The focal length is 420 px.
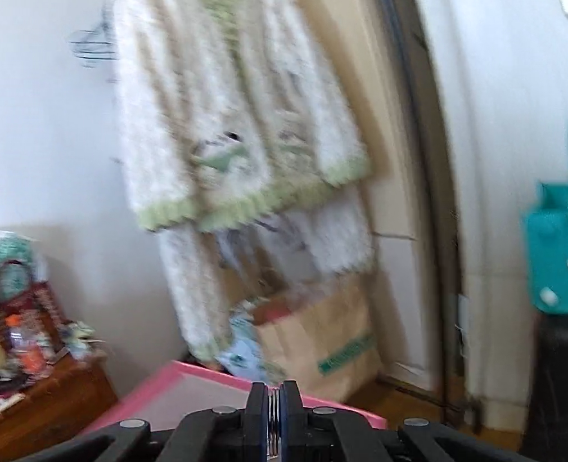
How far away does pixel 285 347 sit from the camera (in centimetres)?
104.6

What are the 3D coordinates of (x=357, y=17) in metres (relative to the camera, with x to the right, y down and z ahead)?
(0.191, -0.571, 0.988)

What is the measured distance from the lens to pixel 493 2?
68.5 cm

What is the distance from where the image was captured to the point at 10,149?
1.123 meters

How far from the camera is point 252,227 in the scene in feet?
4.780

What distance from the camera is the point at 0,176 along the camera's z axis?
1.103 meters

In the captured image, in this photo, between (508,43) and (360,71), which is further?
(360,71)

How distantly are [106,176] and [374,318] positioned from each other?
3.369 feet

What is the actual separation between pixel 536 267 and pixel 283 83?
694 millimetres

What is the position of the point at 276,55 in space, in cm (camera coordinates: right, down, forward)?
(-1.6, -42.8, 95.1)

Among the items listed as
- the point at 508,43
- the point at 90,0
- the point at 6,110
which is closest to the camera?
the point at 508,43

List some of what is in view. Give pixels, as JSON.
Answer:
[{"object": "keys", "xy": [274, 424]}]

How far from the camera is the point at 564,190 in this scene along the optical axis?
69.2cm

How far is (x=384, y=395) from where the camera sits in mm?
1231

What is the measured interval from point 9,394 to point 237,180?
30.69 inches

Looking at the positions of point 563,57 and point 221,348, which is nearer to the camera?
point 563,57

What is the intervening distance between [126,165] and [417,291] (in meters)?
0.865

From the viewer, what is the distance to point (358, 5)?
38.28 inches
